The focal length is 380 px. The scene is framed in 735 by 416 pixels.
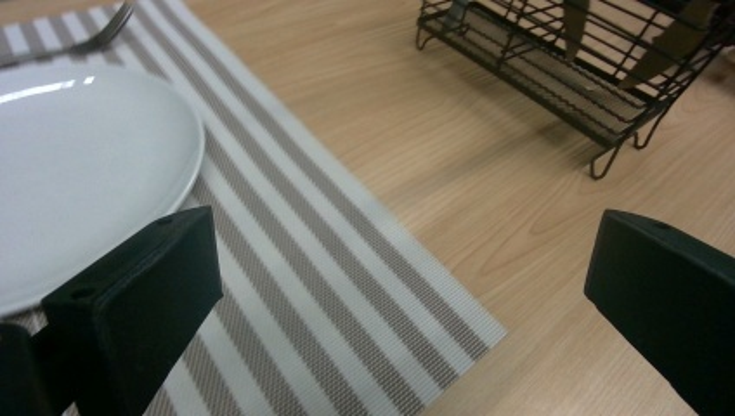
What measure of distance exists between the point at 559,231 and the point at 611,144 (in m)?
0.07

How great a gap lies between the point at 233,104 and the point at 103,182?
4.21 inches

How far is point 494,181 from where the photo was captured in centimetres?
26.7

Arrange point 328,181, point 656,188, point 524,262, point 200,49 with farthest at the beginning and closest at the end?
point 200,49, point 656,188, point 328,181, point 524,262

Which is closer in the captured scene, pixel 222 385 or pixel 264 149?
pixel 222 385

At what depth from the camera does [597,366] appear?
19.4 centimetres

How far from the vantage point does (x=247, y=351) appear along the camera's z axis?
0.18m

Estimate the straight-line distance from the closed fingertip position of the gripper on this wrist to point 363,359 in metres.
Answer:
0.10

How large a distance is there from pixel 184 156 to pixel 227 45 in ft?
0.52

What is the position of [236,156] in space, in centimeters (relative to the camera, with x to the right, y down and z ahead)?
(-9.1, -3.6, 26.1)

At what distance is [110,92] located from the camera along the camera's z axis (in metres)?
0.28

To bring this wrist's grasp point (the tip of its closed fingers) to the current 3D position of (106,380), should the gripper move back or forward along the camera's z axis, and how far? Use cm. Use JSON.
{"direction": "back", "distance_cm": 5.9}

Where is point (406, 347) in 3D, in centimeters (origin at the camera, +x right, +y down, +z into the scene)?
(2.0, 7.1, 19.2)

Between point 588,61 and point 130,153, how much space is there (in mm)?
401

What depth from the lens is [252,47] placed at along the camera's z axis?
346 millimetres

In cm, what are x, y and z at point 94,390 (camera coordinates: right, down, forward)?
(-4.0, 2.7, 5.5)

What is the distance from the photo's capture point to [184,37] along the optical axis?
347 millimetres

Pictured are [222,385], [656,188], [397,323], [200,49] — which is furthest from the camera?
[200,49]

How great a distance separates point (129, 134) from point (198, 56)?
11.0cm

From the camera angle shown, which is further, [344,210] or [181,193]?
[344,210]

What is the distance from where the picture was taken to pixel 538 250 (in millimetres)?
234

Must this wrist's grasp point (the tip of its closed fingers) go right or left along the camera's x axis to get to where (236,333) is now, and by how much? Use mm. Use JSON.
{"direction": "left", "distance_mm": 75}

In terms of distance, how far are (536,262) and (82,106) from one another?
0.33 m

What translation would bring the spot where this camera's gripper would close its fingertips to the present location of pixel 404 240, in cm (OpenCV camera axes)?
(1.3, 1.2, 11.8)

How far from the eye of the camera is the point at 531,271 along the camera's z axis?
0.738 feet

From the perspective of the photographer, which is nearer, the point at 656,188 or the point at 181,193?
the point at 181,193

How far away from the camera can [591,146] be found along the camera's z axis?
0.979 ft
